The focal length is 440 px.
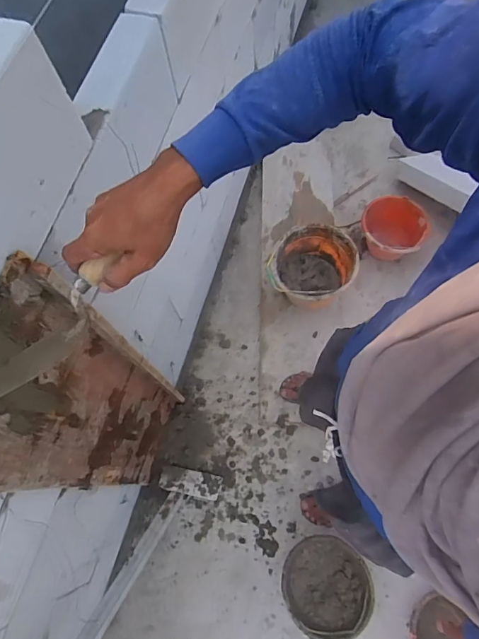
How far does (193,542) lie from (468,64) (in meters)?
1.473

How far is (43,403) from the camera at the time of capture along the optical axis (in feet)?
2.377

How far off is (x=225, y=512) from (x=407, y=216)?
1233 millimetres

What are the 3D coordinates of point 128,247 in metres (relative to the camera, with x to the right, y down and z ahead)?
(-0.109, -0.071, 0.429)

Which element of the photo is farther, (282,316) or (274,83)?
(282,316)

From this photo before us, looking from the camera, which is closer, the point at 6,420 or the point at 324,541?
the point at 6,420

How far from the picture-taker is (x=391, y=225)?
165.4cm

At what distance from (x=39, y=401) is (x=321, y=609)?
99.3 centimetres

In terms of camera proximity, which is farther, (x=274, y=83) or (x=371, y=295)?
(x=371, y=295)

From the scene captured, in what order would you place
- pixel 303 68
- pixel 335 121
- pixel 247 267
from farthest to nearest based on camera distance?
pixel 247 267 → pixel 335 121 → pixel 303 68

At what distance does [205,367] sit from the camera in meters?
1.624

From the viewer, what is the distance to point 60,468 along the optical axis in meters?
0.845

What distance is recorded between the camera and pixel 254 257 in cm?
177.5

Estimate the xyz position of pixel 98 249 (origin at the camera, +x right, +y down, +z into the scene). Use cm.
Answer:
(-14.0, -7.0, 43.5)

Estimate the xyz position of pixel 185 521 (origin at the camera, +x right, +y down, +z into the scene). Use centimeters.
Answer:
(-17.6, 65.4, 144.4)

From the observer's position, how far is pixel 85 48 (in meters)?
1.847

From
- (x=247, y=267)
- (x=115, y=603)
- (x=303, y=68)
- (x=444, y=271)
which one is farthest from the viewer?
(x=247, y=267)

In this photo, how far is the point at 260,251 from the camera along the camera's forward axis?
1.784 meters

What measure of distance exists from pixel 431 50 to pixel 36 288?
1.807ft

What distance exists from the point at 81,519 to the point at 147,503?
374 mm

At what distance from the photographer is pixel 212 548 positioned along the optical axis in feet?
4.652

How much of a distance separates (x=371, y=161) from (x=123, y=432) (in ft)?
5.076

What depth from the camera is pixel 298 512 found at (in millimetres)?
1427
